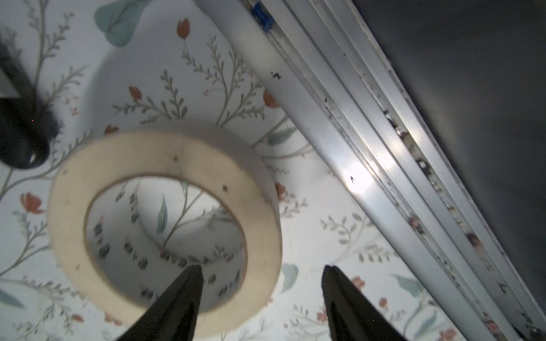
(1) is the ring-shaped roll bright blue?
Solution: no, it's cream or beige
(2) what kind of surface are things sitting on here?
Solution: they're on a white surface printed with leafy sprigs and small reddish buds.
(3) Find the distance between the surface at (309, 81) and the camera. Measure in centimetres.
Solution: 13.0
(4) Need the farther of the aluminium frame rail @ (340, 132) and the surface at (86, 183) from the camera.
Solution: aluminium frame rail @ (340, 132)
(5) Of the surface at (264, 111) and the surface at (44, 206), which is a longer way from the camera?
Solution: surface at (44, 206)
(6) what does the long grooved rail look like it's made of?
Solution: it looks like silvery metal, probably aluminium.
